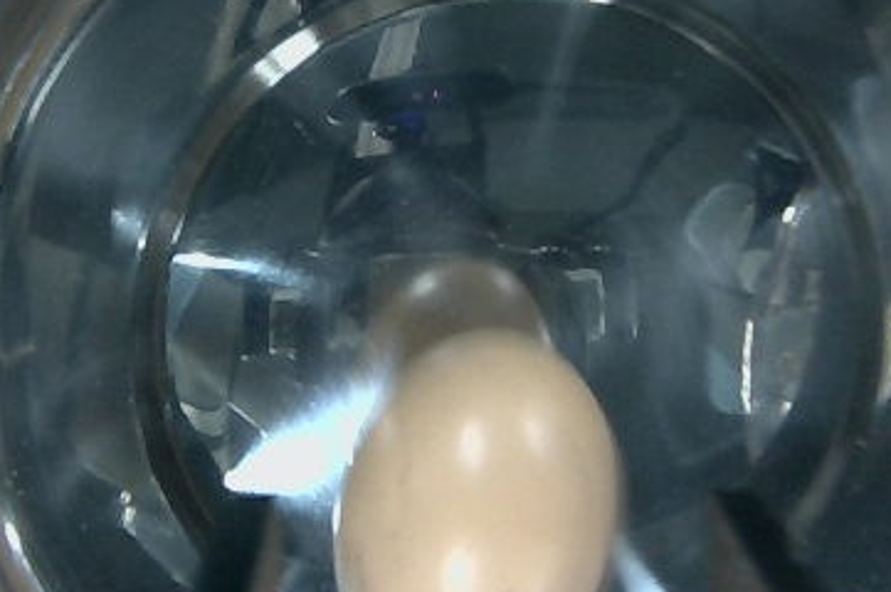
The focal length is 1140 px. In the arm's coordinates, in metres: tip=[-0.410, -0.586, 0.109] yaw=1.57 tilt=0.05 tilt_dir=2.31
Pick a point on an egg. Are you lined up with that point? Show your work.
Egg: at (482, 484)
Going straight down, the gripper lands at: (487, 559)
Error right in the picture: about -0.002 m
Error up in the picture: about 0.013 m
Picture right, in the arm's axes = (cos(yaw), sin(yaw)) = (cos(1.57), sin(1.57)) = (0.001, 1.000)
Picture up, in the arm's axes = (-sin(yaw), cos(yaw)) = (-1.000, 0.001)
Move = error right * picture right + error up * picture up = -0.002 * (0.001, 1.000) + 0.013 * (-1.000, 0.001) = (-0.013, -0.002) m
Goal = tip + move = (-0.410, -0.586) + (-0.013, -0.002) = (-0.423, -0.588) m
Distance to move = sqrt((-0.013)^2 + (-0.002)^2) = 0.013 m
Lined up (within 0.02 m)? 0.013 < 0.02, so yes
